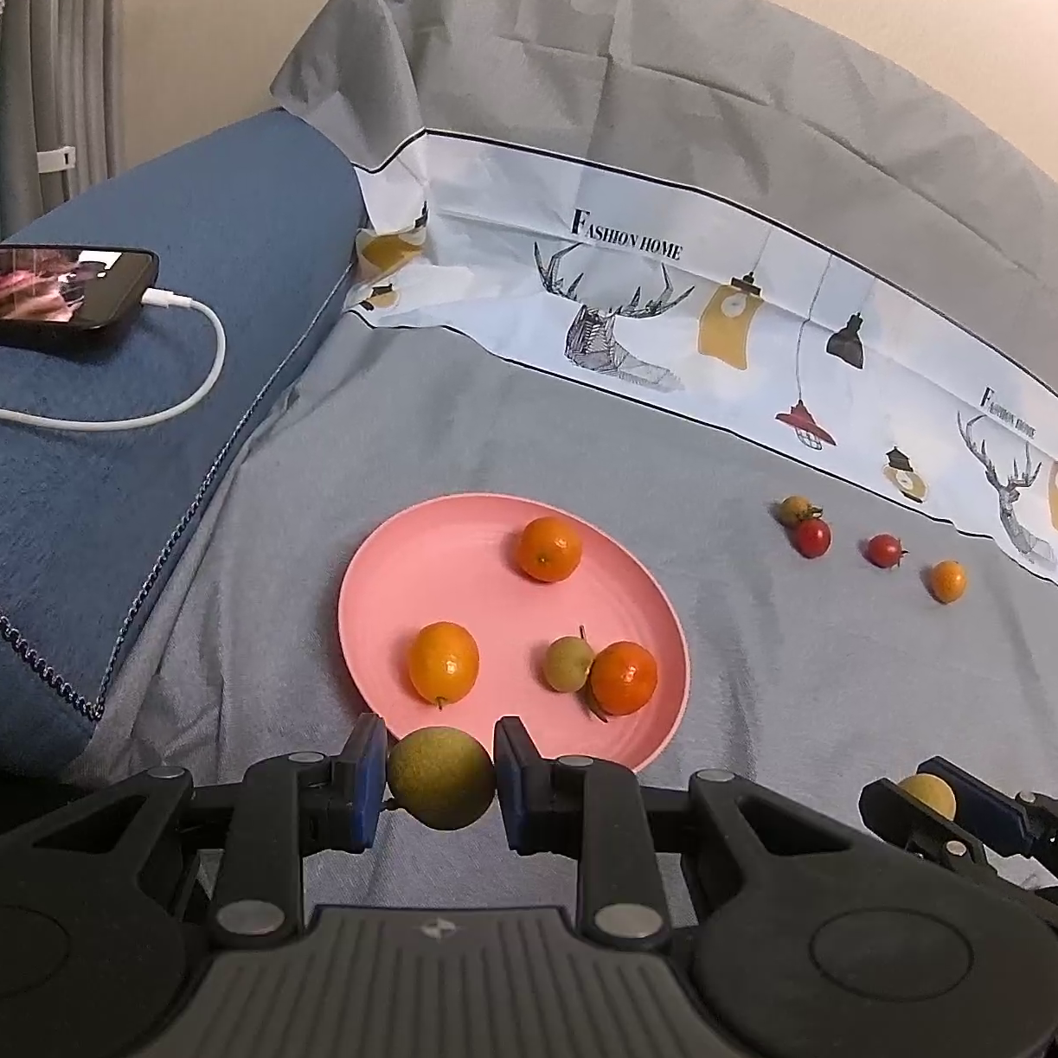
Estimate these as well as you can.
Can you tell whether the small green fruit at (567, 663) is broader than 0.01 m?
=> yes
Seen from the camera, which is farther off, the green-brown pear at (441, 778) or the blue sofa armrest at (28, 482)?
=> the blue sofa armrest
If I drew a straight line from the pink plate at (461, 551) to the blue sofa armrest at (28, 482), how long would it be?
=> roughly 0.249 m
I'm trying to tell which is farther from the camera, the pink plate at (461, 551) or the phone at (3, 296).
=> the pink plate
